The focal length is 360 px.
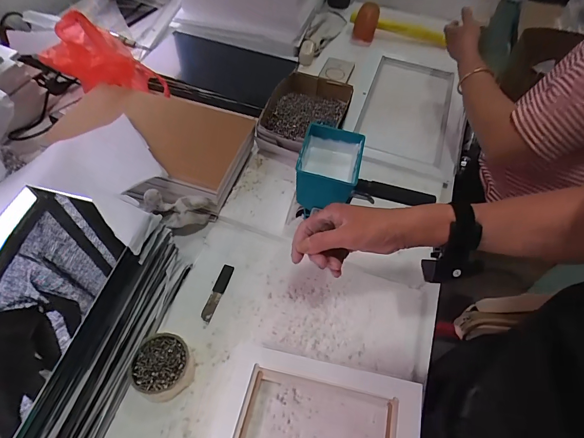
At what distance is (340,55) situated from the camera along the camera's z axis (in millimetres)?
1065

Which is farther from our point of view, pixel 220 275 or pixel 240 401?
pixel 220 275

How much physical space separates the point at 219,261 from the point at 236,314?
103 millimetres

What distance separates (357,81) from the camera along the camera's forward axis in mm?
928

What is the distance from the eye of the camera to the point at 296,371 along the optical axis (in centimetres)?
50.6

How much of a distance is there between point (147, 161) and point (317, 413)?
0.51 metres

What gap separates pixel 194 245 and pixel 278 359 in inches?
10.63

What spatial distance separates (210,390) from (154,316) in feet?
0.44

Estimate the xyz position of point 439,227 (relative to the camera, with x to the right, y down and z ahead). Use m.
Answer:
(0.175, 0.010, 0.429)

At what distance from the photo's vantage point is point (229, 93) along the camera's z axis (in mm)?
1264

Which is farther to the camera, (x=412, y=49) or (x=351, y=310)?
(x=412, y=49)

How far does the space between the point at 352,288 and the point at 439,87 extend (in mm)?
704

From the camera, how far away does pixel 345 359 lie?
0.56 meters

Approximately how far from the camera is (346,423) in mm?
508

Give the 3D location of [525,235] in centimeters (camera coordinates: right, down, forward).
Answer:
(26.5, 1.8, 41.0)

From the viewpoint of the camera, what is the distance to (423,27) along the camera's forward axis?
1104mm

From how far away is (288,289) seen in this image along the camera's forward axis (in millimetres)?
620

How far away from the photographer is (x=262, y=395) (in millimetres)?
518

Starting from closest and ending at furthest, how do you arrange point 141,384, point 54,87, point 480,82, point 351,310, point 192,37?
point 141,384, point 351,310, point 480,82, point 54,87, point 192,37

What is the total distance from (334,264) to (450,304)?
284 mm

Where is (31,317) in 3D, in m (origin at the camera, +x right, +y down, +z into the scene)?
(-0.907, 0.344, 1.254)

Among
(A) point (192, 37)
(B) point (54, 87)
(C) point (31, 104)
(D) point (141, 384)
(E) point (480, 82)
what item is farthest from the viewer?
(A) point (192, 37)

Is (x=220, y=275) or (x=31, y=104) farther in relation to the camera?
(x=31, y=104)
